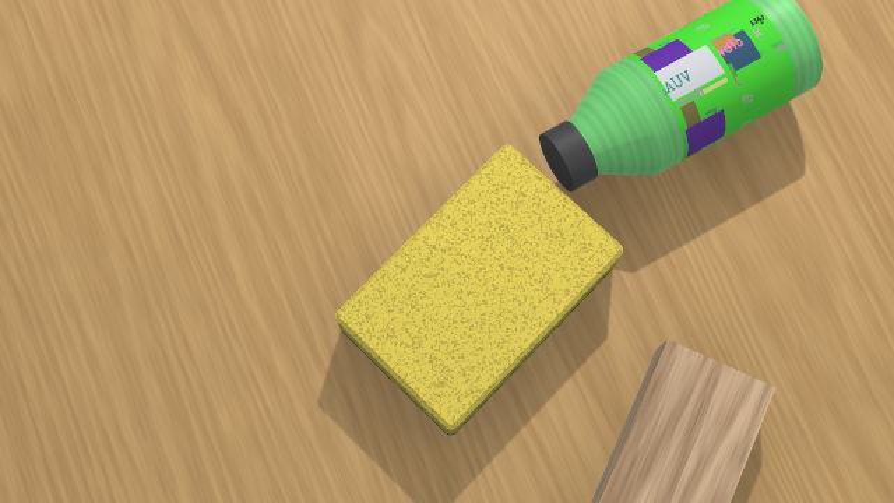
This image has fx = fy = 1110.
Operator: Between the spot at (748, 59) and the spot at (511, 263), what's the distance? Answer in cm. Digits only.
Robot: 13.8
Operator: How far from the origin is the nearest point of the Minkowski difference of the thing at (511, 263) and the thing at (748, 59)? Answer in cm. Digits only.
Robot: 0.5
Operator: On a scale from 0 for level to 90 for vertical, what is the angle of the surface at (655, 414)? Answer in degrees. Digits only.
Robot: 0
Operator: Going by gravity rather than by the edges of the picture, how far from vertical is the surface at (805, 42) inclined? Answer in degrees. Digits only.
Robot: 63
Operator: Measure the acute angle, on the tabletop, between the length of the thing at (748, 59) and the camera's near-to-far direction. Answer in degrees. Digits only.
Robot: 60
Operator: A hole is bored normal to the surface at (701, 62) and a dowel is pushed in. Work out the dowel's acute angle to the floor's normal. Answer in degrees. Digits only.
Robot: 4
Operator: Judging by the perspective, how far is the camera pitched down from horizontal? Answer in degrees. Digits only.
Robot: 76
